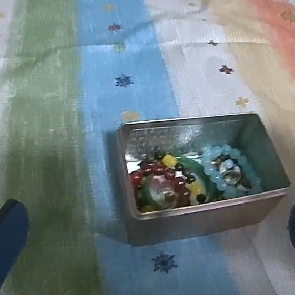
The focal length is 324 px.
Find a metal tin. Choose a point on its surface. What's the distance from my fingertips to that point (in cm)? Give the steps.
Where the fingertips would meet: at (157, 198), depth ≈ 13.1 cm
Metal tin: at (205, 225), depth ≈ 27.1 cm
Ahead = object depth - fingertip depth = 27.1 - 13.1 = 14.0 cm
Right of the fingertips ≈ 4.2 cm
Down from the fingertips ≈ 6.3 cm
Straight-line distance = √(ahead² + right² + down²) = √(14.0² + 4.2² + 6.3²) = 15.9 cm
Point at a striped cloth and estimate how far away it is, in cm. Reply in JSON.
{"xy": [47, 82], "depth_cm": 39.2}
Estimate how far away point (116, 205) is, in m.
0.303
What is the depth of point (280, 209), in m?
0.314
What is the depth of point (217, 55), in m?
0.462
